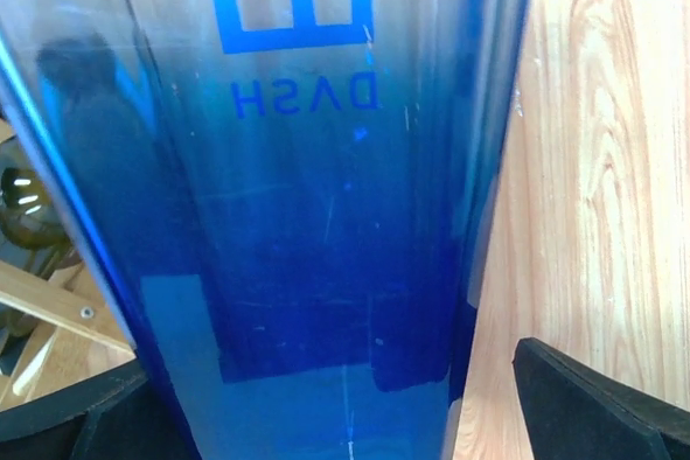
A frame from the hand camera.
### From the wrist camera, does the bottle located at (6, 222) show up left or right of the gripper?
Easy: left.

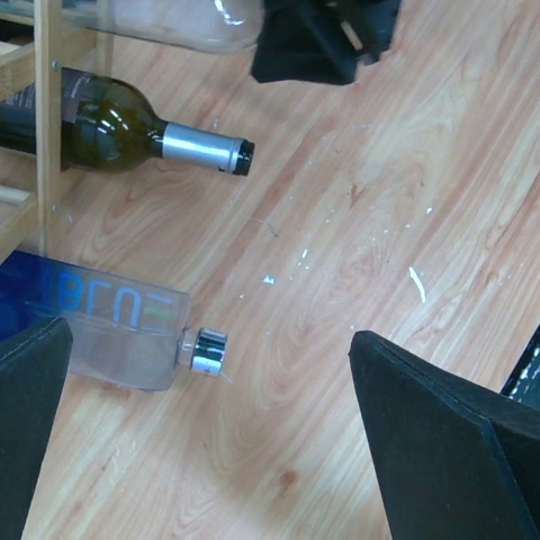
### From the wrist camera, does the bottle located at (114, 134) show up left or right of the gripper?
Easy: left.

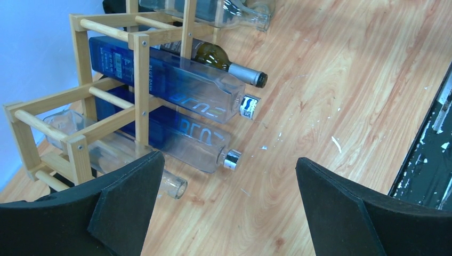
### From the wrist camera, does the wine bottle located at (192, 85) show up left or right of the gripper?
Easy: left.

